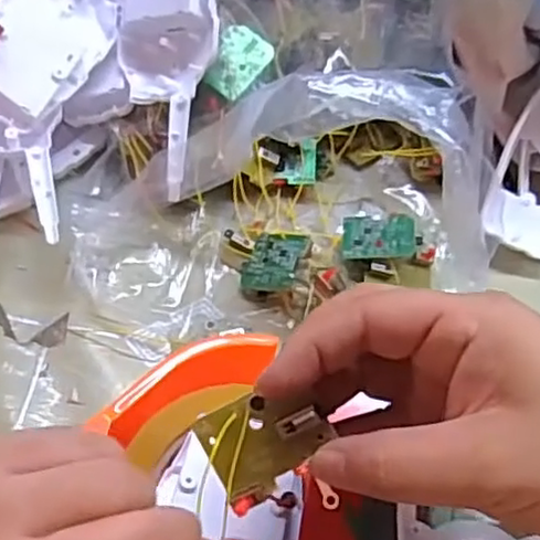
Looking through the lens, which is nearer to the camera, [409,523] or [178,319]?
[409,523]

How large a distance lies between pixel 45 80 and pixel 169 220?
107mm

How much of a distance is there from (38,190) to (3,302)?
0.068 m

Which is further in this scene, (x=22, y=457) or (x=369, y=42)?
(x=369, y=42)

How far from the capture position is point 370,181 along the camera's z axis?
19.38 inches

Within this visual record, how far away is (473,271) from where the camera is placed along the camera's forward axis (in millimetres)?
453

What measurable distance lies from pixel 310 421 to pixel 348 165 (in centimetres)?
29.4

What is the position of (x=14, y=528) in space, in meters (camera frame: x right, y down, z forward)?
(-0.067, 0.068, 0.184)

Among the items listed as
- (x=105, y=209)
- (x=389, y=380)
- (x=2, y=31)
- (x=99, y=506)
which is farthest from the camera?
(x=105, y=209)

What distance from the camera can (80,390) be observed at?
390 millimetres

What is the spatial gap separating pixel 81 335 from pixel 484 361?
261 mm

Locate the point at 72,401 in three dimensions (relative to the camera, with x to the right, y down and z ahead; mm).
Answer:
(-107, 72, 385)

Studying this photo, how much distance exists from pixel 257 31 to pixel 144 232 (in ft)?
0.460

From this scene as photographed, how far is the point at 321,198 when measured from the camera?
1.561 feet

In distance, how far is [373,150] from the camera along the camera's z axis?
499 mm

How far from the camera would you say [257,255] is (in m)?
0.438

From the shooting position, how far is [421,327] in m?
0.218

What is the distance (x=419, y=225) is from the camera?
467 millimetres

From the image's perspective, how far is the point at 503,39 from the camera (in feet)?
1.388

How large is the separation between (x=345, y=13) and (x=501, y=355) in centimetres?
31.1

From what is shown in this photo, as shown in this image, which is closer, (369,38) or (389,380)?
(389,380)

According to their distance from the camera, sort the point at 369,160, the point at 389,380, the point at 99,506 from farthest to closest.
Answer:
1. the point at 369,160
2. the point at 389,380
3. the point at 99,506

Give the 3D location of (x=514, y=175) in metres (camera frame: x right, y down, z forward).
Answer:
(0.151, -0.058, 0.468)
